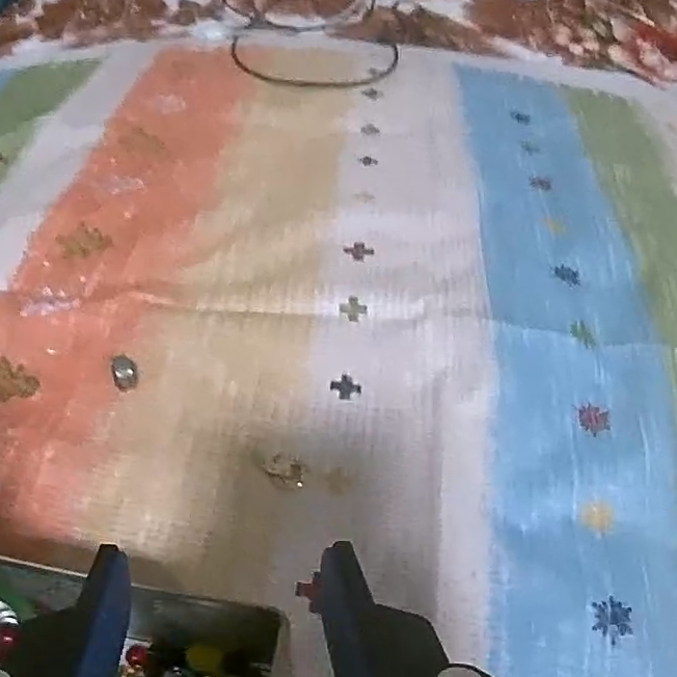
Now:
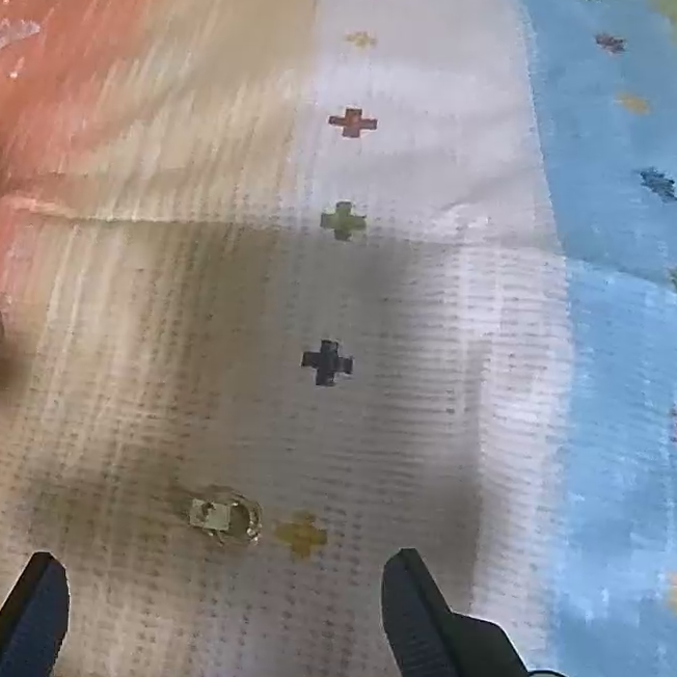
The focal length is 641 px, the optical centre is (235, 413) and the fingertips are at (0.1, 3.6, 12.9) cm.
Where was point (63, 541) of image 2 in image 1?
[184, 486]
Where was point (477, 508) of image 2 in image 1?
[442, 463]
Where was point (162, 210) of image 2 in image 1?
[239, 304]
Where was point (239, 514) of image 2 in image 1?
[295, 469]
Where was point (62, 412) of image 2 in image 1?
[180, 416]
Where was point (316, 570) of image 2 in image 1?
[344, 500]
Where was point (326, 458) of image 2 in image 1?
[348, 437]
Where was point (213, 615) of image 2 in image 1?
[280, 526]
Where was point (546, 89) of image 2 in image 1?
[490, 220]
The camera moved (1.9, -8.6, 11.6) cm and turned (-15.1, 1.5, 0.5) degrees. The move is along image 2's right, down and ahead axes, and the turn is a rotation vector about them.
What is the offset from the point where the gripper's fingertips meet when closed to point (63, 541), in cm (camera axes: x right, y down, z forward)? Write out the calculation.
Match in image 1: (184, 486)
Lens distortion: small
Without the rotation = (184, 486) rotated by (15.1, -1.5, -0.5) degrees = (167, 317)
Disparity in y = 317 - 541 = -224 px
Pixels from centre = 317 - 413 = -96 px
Depth = (focal length × move down - pixels from centre × move ahead) / disparity = (641 × (-8.6) - (-96) × 11.6) / (-224) = (-5512.6 - (-1113.6)) / (-224) = -4399 / (-224) = 19.6 cm
Right of the camera ≈ -5.5 cm
Down from the camera ≈ 4.1 cm
From the fingertips = (right, down, depth) - fingertips = (-5.5, 4.1, 19.6) - (0.1, 3.6, 12.9) = (-5.6, 0.5, 6.7) cm
Between the fingers? no
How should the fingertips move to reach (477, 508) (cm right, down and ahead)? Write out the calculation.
Match in image 1: (442, 463)
Lens distortion: noticeable, but triangulation still works here
Without the rotation = (442, 463) rotated by (15.1, -1.5, -0.5) degrees = (426, 291)
Disparity in y = 291 - 508 = -217 px
Pixels from centre = 291 - 413 = -122 px
Depth = (focal length × move down - pixels from centre × move ahead) / disparity = (641 × (-8.6) - (-122) × 11.6) / (-217) = (-5512.6 - (-1415.2)) / (-217) = -4097.4 / (-217) = 18.9 cm
Right of the camera ≈ 7.5 cm
Down from the camera ≈ 2.9 cm
From the fingertips = (right, down, depth) - fingertips = (7.5, 2.9, 18.9) - (0.1, 3.6, 12.9) = (7.4, -0.7, 6.0) cm
Between the fingers? no
